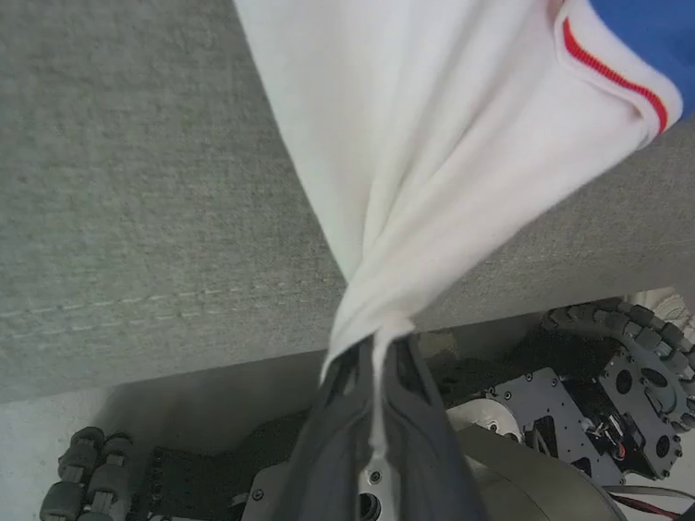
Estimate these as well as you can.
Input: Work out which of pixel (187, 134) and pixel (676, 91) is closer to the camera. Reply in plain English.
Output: For pixel (187, 134) versus pixel (676, 91), closer to the camera is pixel (187, 134).
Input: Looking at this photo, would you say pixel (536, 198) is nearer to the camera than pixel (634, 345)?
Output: yes
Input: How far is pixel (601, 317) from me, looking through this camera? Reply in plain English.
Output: The depth of pixel (601, 317) is 43cm.
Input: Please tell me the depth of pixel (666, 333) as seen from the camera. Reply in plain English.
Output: The picture puts pixel (666, 333) at a depth of 41cm.
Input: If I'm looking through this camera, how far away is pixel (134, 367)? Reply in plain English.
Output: The camera is separated from pixel (134, 367) by 14cm.
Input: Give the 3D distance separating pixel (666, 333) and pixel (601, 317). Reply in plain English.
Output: The estimated distance from pixel (601, 317) to pixel (666, 333) is 7cm.
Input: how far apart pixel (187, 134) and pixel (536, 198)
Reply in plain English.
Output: The 3D distance between pixel (187, 134) and pixel (536, 198) comes to 9cm.
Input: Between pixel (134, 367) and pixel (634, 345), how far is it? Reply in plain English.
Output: distance from pixel (634, 345) to pixel (134, 367) is roughly 45cm
